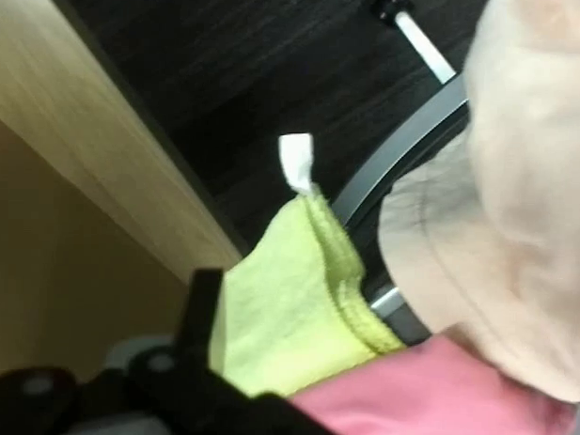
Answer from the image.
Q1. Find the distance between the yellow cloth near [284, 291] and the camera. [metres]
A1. 0.320 m

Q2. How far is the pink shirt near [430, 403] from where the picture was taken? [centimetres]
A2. 24.9 cm

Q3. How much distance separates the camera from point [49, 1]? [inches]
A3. 23.0 in

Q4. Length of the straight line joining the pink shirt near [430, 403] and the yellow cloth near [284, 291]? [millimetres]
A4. 94 mm

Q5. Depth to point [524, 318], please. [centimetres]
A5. 24.4 cm

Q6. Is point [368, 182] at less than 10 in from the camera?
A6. nope

